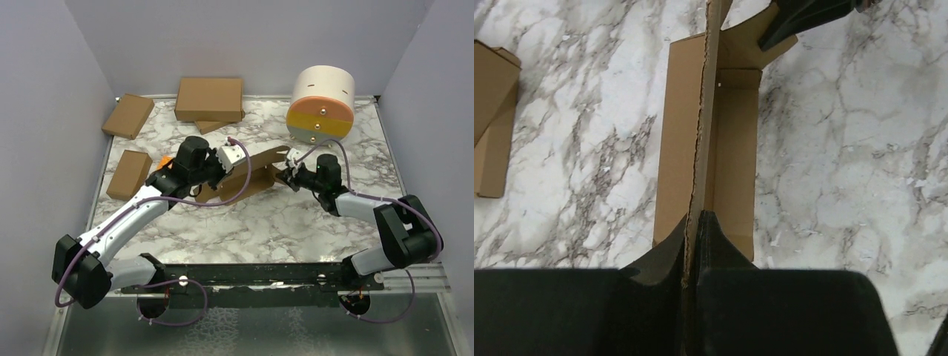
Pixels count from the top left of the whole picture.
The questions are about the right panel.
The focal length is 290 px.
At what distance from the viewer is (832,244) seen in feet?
1.012

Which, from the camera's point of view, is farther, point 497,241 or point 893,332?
point 497,241

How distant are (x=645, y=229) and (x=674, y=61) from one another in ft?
0.655

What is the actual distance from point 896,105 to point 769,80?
5.62 inches

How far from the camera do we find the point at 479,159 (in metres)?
0.362

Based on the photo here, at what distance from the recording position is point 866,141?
31.7 centimetres

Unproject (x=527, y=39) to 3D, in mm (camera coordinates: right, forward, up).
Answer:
(-271, 417, 206)

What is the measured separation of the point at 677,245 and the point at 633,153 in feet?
0.937

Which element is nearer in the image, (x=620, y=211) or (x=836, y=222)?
(x=836, y=222)

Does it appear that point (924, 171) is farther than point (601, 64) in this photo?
No

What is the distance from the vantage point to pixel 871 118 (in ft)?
1.049

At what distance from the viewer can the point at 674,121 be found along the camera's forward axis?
0.701 feet

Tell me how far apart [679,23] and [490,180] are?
0.318m

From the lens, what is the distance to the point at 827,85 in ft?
1.094

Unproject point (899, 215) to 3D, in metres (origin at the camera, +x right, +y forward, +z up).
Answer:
(0.194, 0.302, -0.036)

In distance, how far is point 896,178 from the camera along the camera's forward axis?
30.7 cm

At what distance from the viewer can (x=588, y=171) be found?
1.213ft

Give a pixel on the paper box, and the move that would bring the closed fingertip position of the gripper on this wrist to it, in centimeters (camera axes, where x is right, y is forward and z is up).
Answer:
[733, 148], offset (2.9, 17.0, 5.5)
